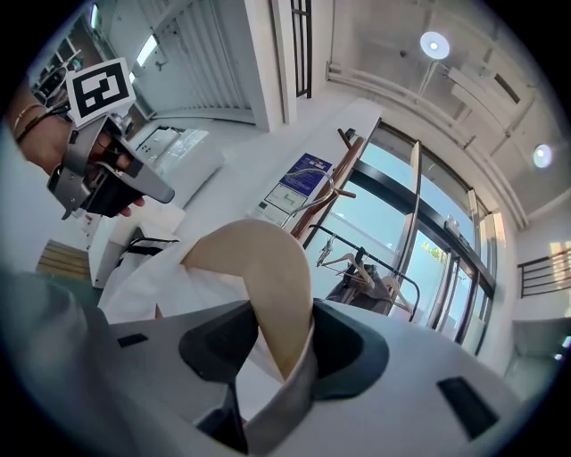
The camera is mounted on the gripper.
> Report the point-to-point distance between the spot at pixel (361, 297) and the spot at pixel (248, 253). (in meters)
0.853
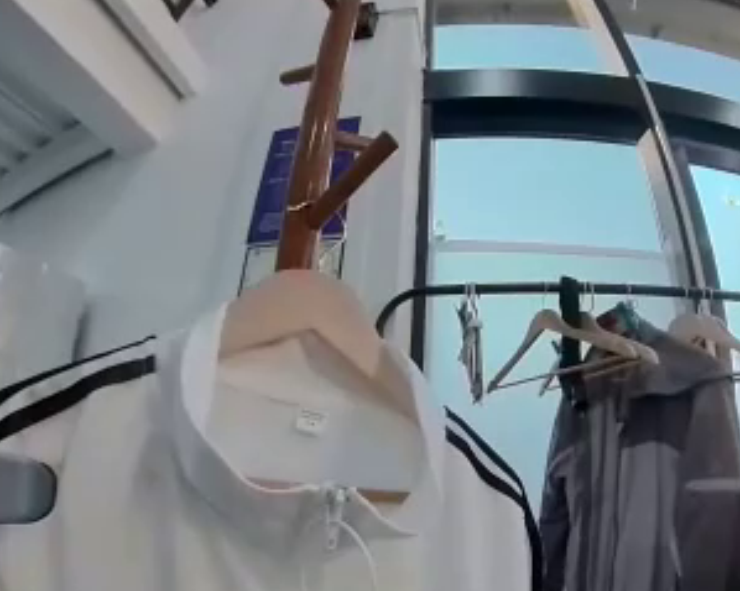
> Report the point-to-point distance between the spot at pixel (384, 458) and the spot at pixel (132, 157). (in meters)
1.827
